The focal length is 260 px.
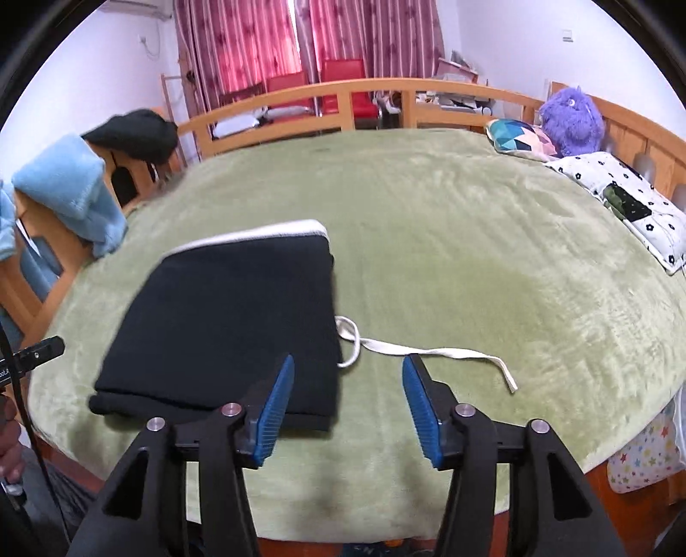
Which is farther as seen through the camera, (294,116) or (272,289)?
(294,116)

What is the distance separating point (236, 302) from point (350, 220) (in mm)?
274

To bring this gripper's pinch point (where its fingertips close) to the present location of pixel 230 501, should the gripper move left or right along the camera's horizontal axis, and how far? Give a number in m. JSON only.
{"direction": "left", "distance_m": 0.028}

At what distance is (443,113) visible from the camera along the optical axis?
94.2 centimetres

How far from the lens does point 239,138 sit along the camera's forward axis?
96.7cm

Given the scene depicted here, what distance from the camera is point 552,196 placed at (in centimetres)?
51.6

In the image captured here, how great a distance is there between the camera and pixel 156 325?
0.26 metres

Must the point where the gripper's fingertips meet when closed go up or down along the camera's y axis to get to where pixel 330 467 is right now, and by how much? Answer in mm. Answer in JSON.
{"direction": "down", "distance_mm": 115}

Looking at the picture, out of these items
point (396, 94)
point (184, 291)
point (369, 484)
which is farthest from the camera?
point (396, 94)

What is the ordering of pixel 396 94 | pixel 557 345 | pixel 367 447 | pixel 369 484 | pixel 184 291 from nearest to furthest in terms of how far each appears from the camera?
pixel 369 484, pixel 367 447, pixel 557 345, pixel 184 291, pixel 396 94

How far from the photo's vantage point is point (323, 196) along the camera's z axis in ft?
1.84

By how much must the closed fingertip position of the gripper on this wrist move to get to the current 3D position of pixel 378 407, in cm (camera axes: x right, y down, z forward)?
(2.7, 7.1, 9.8)

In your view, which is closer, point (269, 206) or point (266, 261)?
point (266, 261)

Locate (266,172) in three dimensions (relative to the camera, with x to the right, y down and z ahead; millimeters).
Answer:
(-261, -379, 752)

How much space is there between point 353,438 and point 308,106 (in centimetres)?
207.2

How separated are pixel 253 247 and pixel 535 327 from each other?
371 mm

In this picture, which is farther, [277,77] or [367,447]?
[277,77]

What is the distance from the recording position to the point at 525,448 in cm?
5.7

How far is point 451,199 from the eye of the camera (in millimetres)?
508

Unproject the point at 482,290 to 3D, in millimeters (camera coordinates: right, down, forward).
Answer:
(177, -2, 316)

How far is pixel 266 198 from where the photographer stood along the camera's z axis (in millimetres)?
598

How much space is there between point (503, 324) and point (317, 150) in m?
0.84

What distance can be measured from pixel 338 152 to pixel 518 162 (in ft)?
2.11

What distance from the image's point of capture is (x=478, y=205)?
487 millimetres

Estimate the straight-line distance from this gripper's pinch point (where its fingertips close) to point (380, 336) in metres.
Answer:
0.16

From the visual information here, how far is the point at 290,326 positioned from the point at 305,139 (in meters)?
0.99

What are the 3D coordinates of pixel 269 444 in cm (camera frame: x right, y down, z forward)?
(-2.5, 4.8, 7.1)
